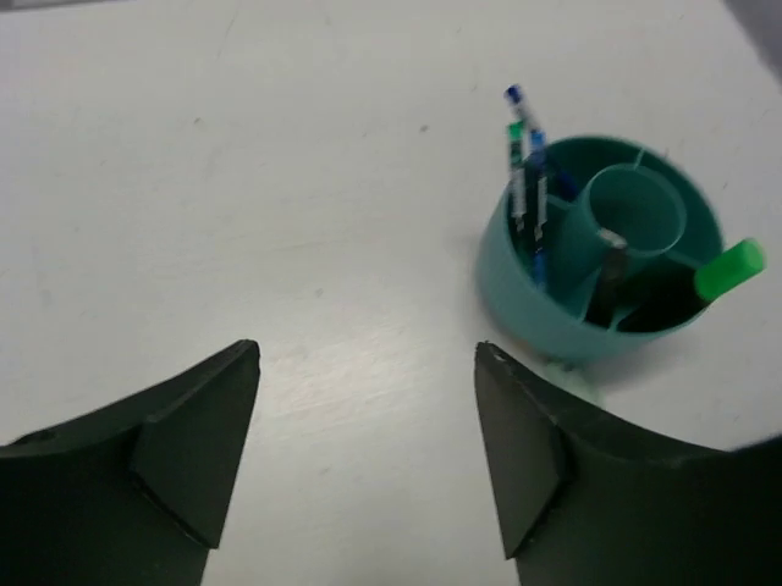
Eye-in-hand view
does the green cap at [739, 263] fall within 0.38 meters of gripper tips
yes
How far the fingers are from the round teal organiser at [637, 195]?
I estimate 0.254 meters.
